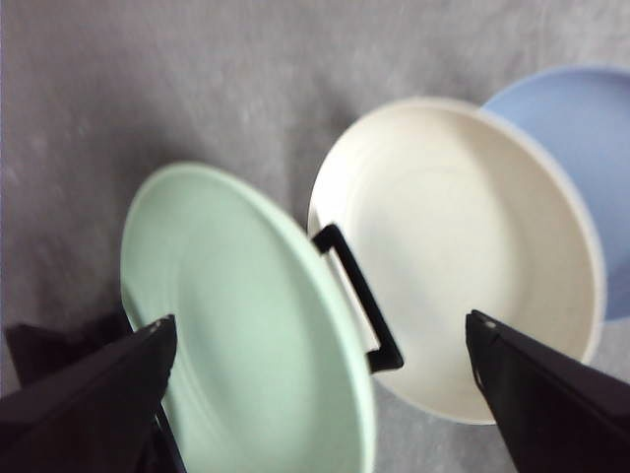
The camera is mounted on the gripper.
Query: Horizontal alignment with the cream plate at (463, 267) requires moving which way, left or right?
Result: Right
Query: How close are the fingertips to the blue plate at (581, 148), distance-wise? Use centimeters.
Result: 30 cm
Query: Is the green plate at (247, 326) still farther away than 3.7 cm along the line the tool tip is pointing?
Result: Yes
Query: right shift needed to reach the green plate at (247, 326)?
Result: No
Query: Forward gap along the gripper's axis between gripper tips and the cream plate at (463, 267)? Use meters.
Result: 0.14 m
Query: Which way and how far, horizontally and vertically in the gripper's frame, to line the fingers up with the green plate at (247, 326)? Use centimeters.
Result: Left by 4 cm, down by 6 cm
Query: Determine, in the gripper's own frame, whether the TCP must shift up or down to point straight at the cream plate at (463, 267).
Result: Down
